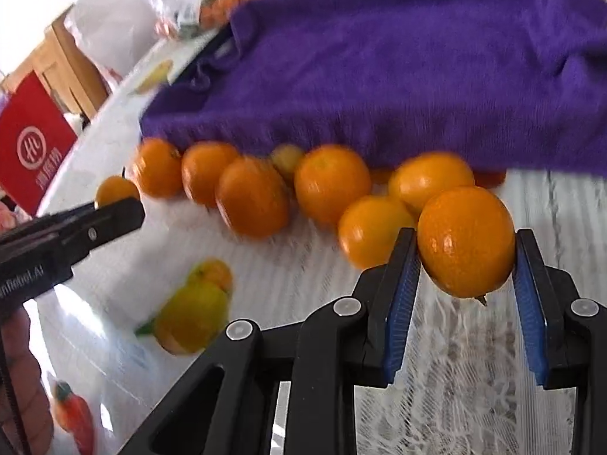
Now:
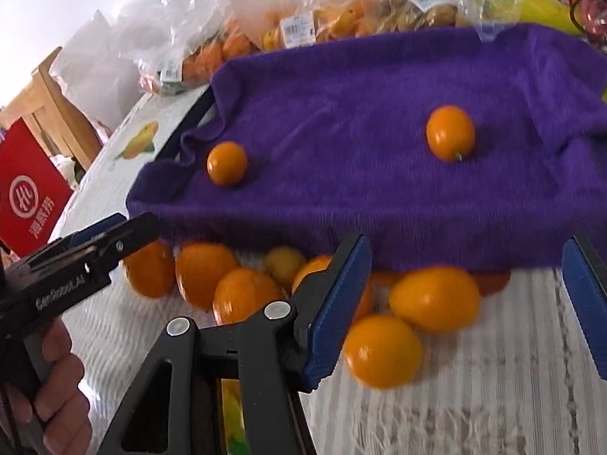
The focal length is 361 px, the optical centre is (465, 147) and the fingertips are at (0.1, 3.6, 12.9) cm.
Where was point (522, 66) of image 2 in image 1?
[526, 6]
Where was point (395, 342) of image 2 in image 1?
[389, 224]
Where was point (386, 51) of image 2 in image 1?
out of view
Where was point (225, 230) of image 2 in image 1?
[234, 132]
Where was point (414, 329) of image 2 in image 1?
[411, 212]
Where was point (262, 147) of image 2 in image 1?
[276, 71]
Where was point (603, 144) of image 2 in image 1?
[598, 66]
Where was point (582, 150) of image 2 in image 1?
[576, 65]
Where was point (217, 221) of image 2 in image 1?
[227, 126]
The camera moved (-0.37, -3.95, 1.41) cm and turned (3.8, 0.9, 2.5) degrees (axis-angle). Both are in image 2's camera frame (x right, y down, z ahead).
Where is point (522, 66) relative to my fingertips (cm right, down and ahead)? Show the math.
Match in image 1: (526, 6)
Lens distortion: too large to triangulate
Depth by eye: about 29.6 cm
Right of the camera: about 4.8 cm
Down from the camera: about -6.8 cm
From the fingertips = (right, down, depth) - fingertips = (4.8, -6.8, 29.6) - (0.1, 3.6, 12.9) = (4.7, -10.4, 16.7) cm
Between the fingers? no
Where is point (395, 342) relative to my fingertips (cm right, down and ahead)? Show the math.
Match in image 1: (389, 224)
Lens distortion: too large to triangulate
Depth by eye: about 13.2 cm
Right of the camera: about -2.9 cm
Down from the camera: about 8.1 cm
From the fingertips = (right, down, depth) - fingertips = (-2.9, 8.1, 13.2) - (0.1, 3.6, 12.9) = (-3.0, 4.5, 0.3) cm
Between the fingers? no
